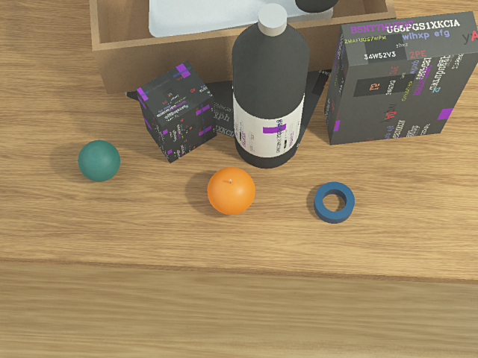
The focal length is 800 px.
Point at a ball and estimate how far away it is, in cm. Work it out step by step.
Position in the image: (98, 160)
Opposite edges: (78, 161), (119, 161)
Size in the image = 119 − 78 = 41 px
True size ≈ 5.5 cm
Distance from the camera = focal length × true size / size in the image = 800 × 5.5 / 41 = 107.3 cm
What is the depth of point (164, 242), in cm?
106.6
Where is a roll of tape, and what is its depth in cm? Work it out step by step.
Position in the image: (340, 192)
Opposite edges: (334, 182), (334, 223)
Size in the image = 223 − 182 = 41 px
True size ≈ 5.6 cm
Distance from the camera = focal length × true size / size in the image = 800 × 5.6 / 41 = 109.3 cm
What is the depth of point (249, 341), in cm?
163.2
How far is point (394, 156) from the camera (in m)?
1.108
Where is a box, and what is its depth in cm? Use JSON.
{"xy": [178, 111], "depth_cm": 100.4}
